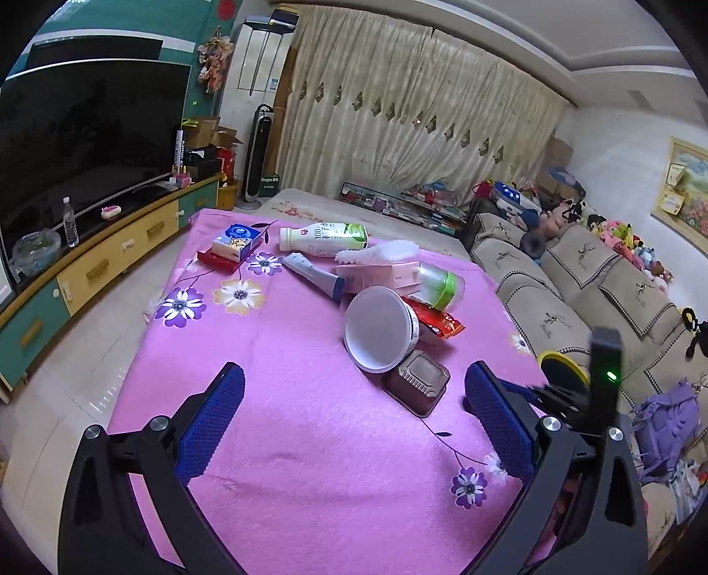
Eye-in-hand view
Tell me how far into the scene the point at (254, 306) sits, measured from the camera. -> It's roughly 34.4 centimetres from the lens.
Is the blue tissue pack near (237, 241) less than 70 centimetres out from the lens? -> Yes.
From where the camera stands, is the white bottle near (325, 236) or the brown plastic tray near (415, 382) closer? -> It's the brown plastic tray.
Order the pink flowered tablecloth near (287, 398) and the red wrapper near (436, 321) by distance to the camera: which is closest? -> It looks like the pink flowered tablecloth is nearer.
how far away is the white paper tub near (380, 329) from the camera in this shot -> Somewhere near 30.3 centimetres.
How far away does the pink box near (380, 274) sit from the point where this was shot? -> Depth: 33.2 centimetres.
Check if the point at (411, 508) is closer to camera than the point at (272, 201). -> Yes.
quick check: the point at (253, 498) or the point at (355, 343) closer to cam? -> I'd say the point at (253, 498).
